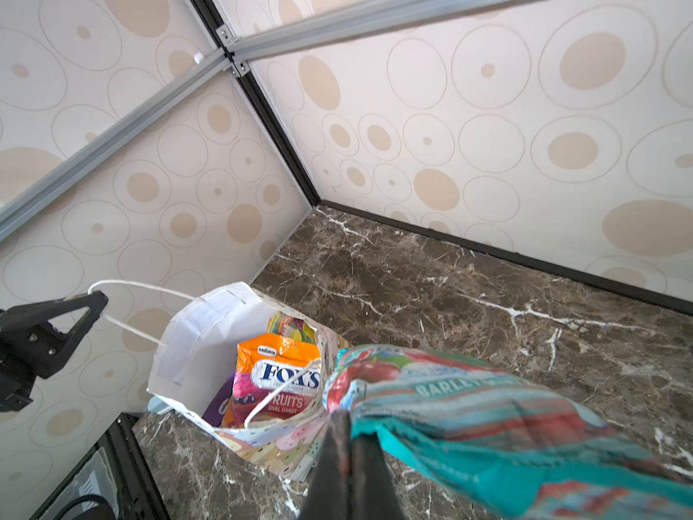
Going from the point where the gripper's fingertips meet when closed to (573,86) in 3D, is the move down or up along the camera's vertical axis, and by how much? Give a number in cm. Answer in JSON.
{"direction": "up", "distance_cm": 24.5}

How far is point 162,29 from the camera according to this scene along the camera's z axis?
57.5 cm

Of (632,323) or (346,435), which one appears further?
(632,323)

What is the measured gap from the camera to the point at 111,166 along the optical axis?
577mm

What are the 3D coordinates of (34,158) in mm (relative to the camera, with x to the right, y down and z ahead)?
(-528, -161, 499)

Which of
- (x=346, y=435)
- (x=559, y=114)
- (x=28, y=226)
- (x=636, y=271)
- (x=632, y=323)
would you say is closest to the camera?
(x=346, y=435)

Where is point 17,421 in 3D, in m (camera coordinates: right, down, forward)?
(-0.643, 0.296, 0.582)

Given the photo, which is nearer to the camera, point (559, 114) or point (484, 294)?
point (559, 114)

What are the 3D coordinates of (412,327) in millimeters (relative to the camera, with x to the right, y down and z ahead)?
(129, 123, 561)

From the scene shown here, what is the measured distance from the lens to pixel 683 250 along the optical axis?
15.65 inches

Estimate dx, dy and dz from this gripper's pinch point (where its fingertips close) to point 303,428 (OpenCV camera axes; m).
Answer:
(-0.056, 0.156, 0.288)

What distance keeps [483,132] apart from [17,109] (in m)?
0.745

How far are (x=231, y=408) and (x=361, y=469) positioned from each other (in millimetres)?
344

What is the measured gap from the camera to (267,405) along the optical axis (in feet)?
1.154

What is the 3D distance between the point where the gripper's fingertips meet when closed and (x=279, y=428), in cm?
26.9

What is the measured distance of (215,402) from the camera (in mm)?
388

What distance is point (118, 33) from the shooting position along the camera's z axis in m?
0.532

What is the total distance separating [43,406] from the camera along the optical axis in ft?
1.983

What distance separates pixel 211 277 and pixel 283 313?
1.546 feet

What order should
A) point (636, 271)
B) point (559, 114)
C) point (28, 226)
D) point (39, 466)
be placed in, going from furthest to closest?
point (39, 466), point (28, 226), point (636, 271), point (559, 114)

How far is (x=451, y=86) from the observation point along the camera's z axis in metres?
0.431

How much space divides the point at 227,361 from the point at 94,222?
1.299 ft

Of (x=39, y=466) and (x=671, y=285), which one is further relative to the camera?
(x=39, y=466)

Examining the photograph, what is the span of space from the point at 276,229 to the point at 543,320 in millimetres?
715

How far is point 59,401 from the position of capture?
2.039 feet

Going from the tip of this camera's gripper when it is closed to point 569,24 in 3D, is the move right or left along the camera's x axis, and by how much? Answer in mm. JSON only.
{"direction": "right", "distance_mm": 238}

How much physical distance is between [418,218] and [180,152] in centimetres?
56.9
